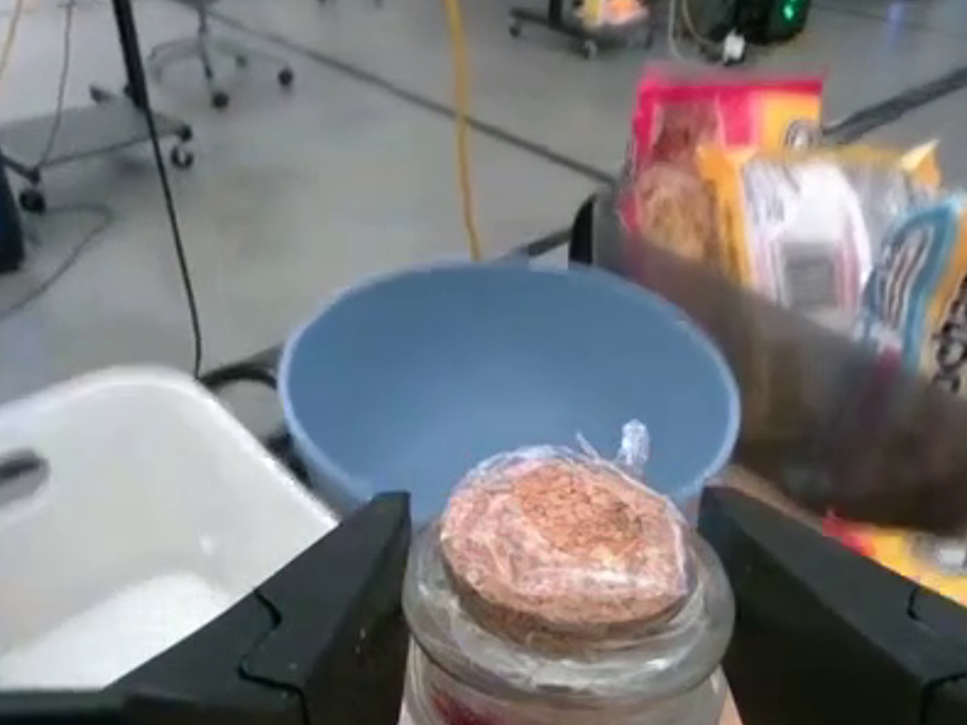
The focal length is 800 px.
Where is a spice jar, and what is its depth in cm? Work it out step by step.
Location: (564, 579)
Edge pixels: (412, 629), (730, 629)
Apparent size = 730 - 412 = 318 px
Physical size ~ 3.5 cm
Depth = focal length * physical size / apparent size = 800 * 3.5 / 318 = 8.8 cm
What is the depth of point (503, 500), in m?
0.098
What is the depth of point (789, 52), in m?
4.041
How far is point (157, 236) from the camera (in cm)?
229.3
